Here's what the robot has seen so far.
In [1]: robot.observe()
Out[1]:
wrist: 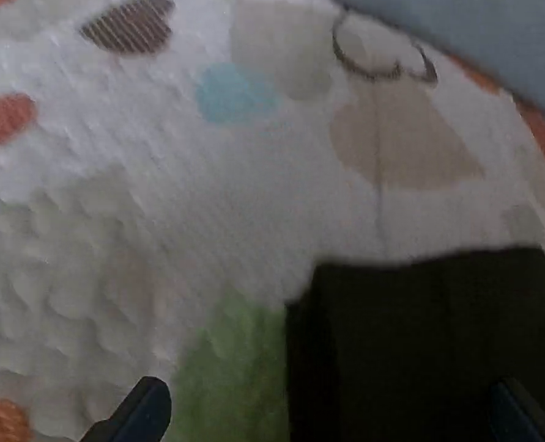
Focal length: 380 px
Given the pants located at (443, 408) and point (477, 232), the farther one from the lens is point (477, 232).
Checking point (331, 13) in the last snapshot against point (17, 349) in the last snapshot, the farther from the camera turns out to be point (331, 13) in the last snapshot.
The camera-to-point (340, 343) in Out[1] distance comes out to 137 mm.
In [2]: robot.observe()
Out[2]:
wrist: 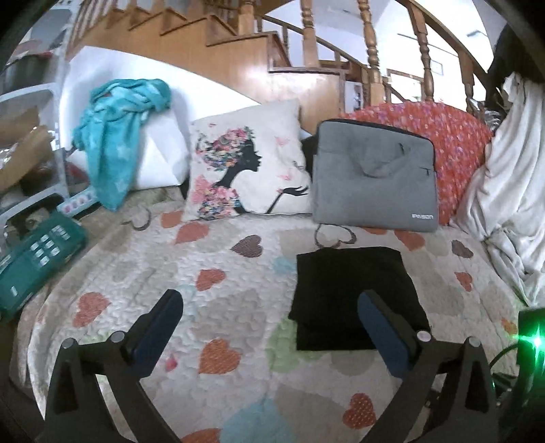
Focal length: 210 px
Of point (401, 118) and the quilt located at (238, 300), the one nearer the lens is the quilt located at (238, 300).
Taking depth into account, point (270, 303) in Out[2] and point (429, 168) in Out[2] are 564 mm apart.
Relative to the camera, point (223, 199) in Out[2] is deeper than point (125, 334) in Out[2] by 472 mm.
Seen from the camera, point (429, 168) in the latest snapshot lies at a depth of 461 mm.
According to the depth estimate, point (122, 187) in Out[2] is 540 mm from the camera.
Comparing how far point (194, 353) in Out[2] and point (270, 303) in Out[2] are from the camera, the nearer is point (194, 353) in Out[2].
